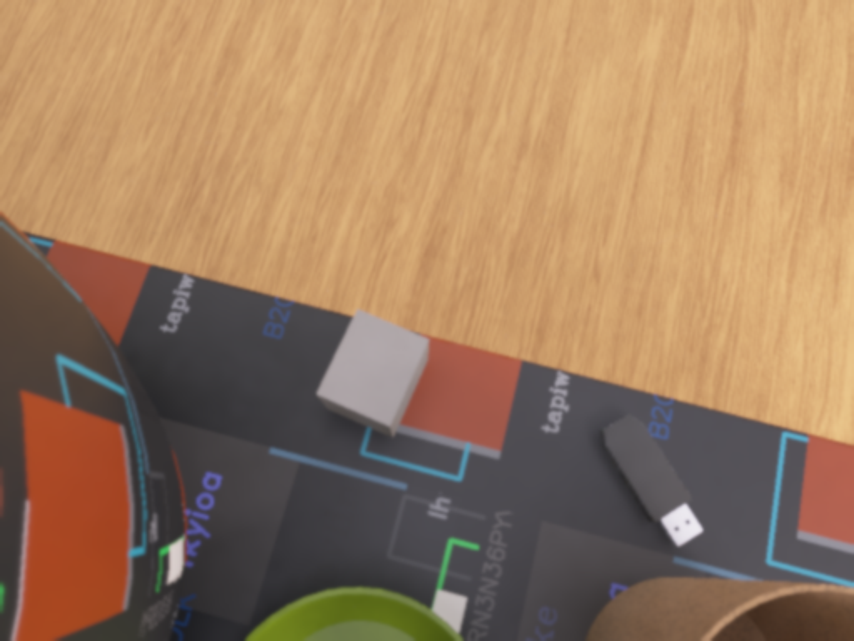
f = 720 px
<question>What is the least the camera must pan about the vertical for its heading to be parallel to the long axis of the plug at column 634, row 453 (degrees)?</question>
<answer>33°</answer>
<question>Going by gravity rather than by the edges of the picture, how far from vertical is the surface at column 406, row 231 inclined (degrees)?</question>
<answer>90°</answer>
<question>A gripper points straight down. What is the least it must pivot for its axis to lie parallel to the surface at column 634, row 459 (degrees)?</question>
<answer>90°</answer>
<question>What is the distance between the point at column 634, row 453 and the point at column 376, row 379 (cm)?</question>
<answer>10.9 centimeters</answer>
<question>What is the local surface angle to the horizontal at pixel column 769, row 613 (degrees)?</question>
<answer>87°</answer>
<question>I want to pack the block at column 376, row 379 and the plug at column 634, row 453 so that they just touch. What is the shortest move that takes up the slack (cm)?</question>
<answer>7.7 centimeters</answer>
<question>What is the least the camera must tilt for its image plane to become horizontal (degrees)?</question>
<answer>16°</answer>
